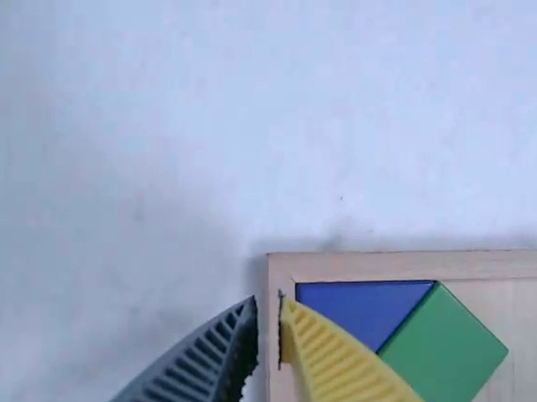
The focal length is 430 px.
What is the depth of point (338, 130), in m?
0.154
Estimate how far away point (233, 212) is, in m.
0.145
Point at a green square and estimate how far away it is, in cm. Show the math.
Pixel: (445, 354)
Opposite edges: (408, 317), (479, 388)
Size in pixels = √((479 − 408)² + (388 − 317)²) = 100 px
Physical size ≈ 3.4 cm
Depth = focal length × physical size / size in pixels = 430 × 3.4 / 100 = 14.6 cm
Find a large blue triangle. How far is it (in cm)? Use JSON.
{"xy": [369, 309], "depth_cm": 14.1}
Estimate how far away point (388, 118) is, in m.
0.157
